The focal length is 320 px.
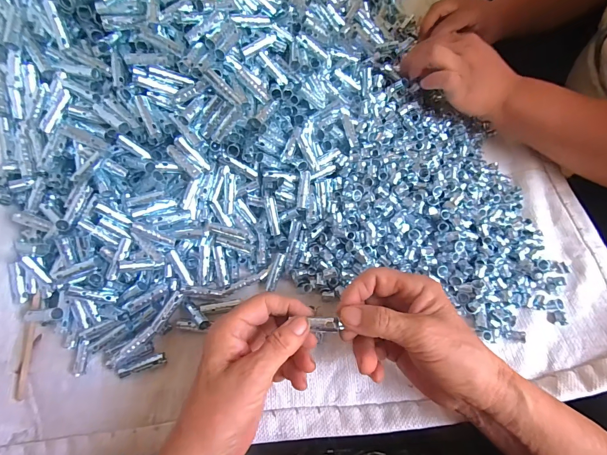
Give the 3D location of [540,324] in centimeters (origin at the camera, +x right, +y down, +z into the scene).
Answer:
(22.9, 9.4, 31.0)

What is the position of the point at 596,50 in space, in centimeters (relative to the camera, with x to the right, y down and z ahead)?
(43.4, -26.2, 47.6)

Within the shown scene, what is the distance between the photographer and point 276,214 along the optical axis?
32.4 centimetres

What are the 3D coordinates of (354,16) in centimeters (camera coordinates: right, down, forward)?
(6.9, -28.8, 43.7)

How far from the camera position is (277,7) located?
0.33 metres

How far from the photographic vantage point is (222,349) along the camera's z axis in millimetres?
223

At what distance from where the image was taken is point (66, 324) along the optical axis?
289mm

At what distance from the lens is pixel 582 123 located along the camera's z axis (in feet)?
1.17

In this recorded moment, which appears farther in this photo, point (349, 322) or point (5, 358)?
point (5, 358)

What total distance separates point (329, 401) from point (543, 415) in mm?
153

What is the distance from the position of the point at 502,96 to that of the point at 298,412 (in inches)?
15.17

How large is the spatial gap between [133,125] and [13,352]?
232mm

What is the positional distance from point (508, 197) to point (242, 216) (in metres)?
0.30

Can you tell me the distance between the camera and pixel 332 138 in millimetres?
349

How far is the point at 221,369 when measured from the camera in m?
0.22

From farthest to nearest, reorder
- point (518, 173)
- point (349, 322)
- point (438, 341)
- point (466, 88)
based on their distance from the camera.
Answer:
point (518, 173)
point (466, 88)
point (349, 322)
point (438, 341)

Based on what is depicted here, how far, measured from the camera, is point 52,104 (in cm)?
29.0

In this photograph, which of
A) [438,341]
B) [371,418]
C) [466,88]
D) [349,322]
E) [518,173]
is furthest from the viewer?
[518,173]

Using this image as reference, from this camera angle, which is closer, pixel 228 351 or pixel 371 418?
pixel 228 351

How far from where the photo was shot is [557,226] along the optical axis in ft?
1.18

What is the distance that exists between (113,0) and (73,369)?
0.32 metres

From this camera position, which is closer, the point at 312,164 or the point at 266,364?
the point at 266,364

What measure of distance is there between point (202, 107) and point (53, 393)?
11.36 inches
